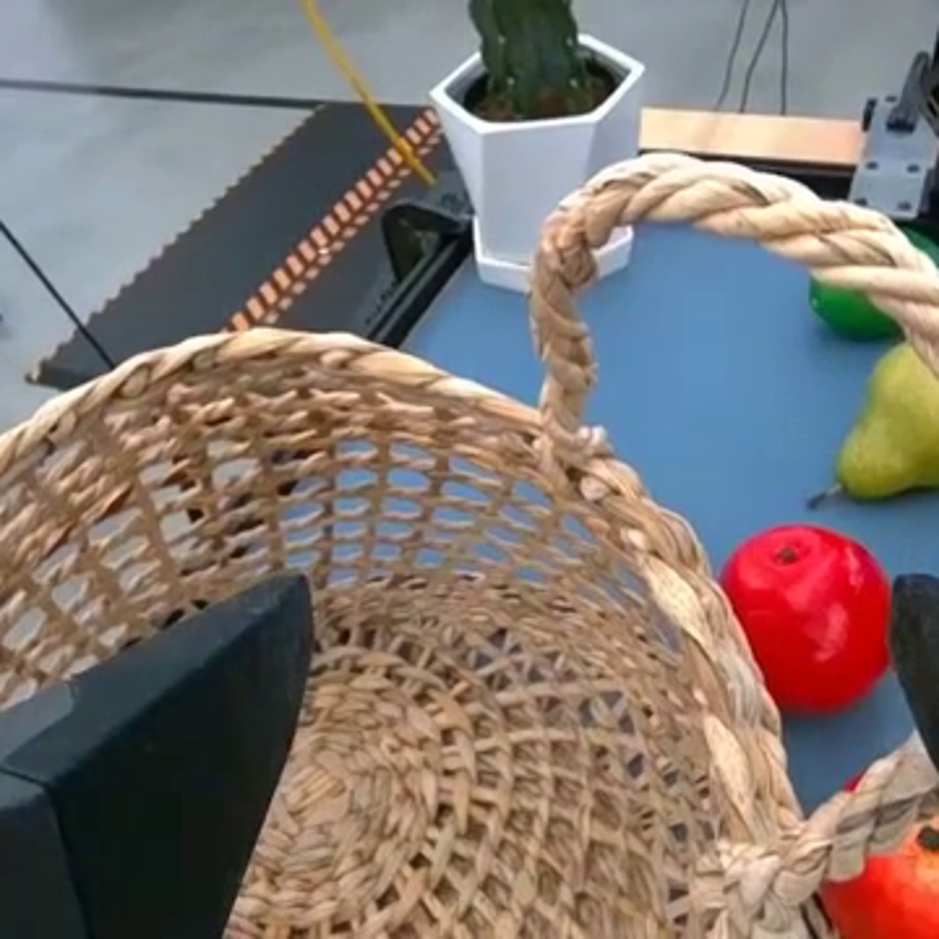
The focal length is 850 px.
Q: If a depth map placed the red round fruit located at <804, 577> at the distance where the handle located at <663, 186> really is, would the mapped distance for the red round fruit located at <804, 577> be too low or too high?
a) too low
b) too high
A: a
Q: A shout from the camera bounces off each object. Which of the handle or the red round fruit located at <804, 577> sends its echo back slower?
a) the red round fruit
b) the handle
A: a
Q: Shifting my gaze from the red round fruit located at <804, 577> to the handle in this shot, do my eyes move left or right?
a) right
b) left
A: b
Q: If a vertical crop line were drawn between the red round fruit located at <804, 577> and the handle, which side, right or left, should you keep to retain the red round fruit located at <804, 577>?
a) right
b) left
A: a
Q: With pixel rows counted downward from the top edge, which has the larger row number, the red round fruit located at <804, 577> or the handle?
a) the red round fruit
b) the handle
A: a
